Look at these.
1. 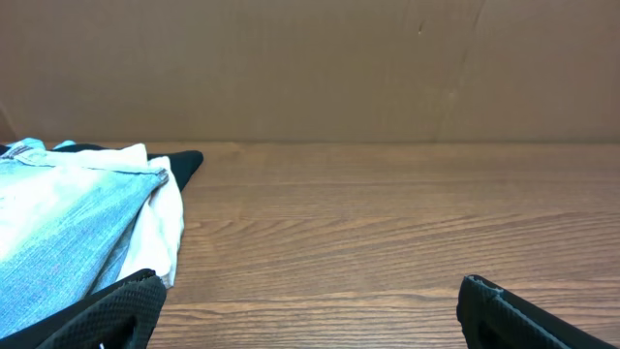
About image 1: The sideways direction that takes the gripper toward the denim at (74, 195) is left.
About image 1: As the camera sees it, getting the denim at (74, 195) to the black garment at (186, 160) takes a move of 4.5 cm to the right, 4.4 cm up and 17.8 cm forward.
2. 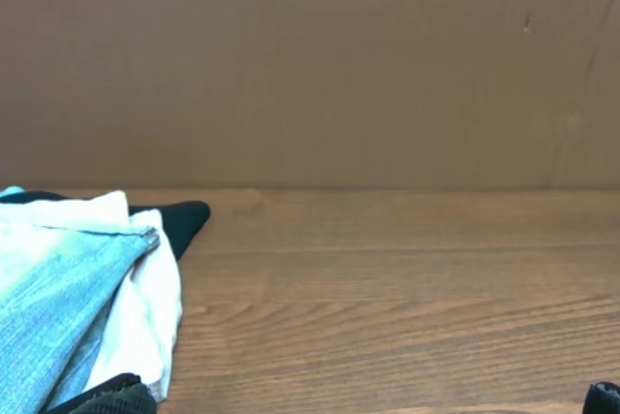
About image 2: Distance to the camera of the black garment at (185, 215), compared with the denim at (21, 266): farther.
